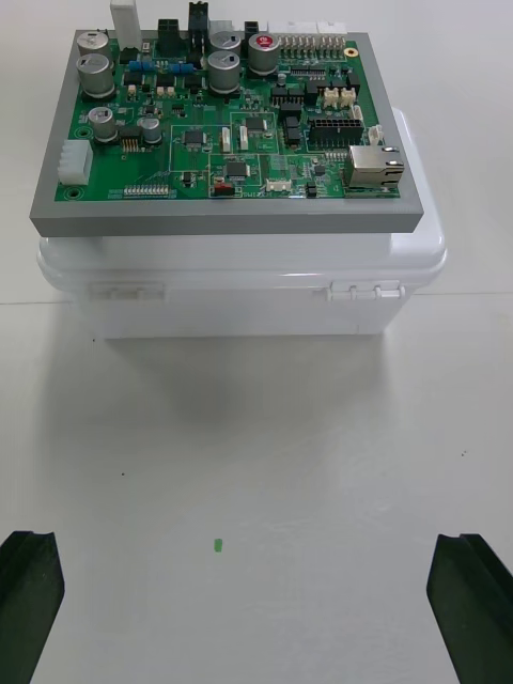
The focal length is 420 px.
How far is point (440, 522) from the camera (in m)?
0.29
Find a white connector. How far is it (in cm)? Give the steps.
Location: (75, 162)
Opposite edges: (59, 162), (91, 162)
Size in the image = 91 - 59 = 32 px
Real size ≈ 1.6 cm
Depth = focal length · real size / size in the image = 420 · 1.6 / 32 = 21.0 cm
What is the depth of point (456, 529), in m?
0.29
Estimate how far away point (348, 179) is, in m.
0.21
